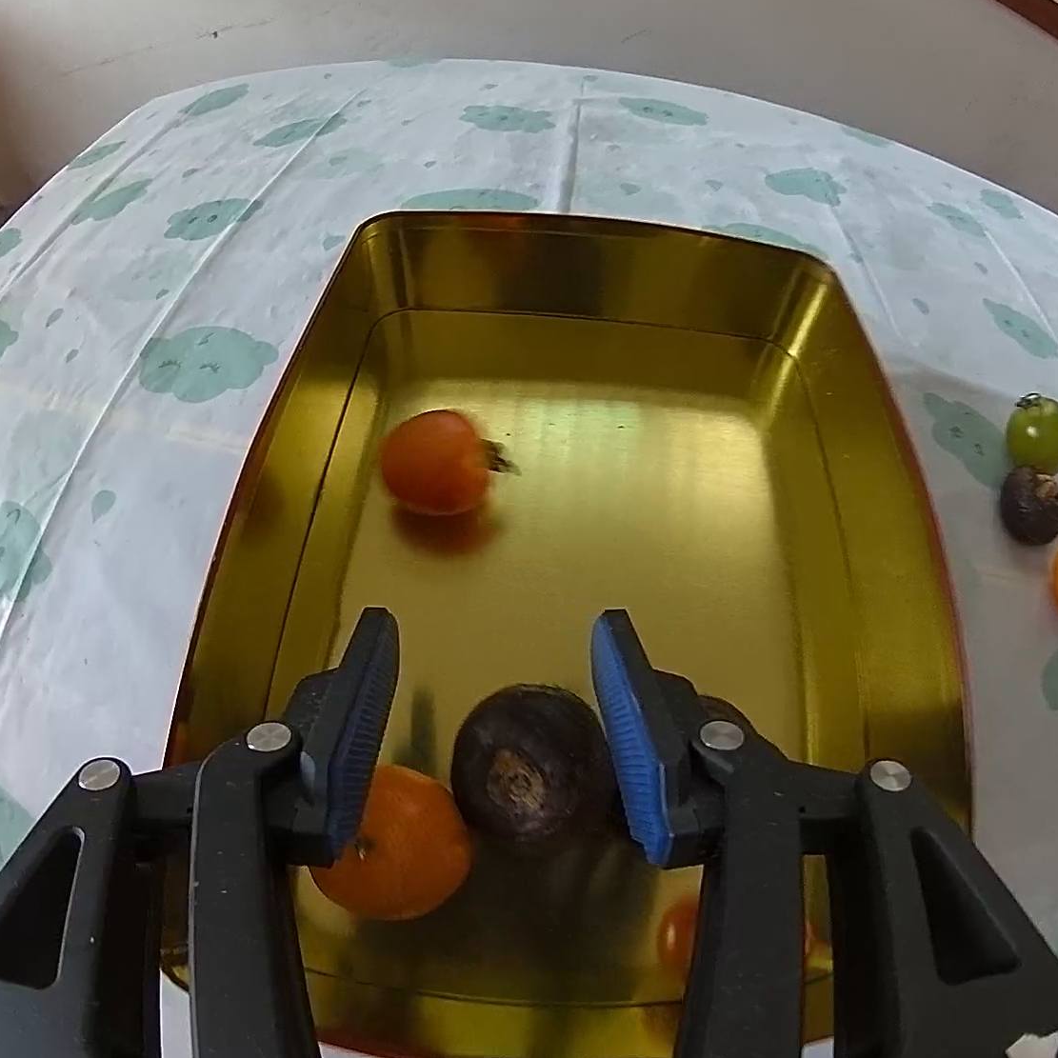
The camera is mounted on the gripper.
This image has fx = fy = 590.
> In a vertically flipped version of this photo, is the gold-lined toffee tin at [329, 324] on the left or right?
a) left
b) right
a
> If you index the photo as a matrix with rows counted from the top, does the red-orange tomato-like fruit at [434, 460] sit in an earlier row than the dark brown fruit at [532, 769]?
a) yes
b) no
a
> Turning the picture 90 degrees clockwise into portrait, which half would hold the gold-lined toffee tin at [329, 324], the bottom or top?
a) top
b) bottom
a
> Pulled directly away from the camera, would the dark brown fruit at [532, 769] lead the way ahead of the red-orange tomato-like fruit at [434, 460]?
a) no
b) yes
a
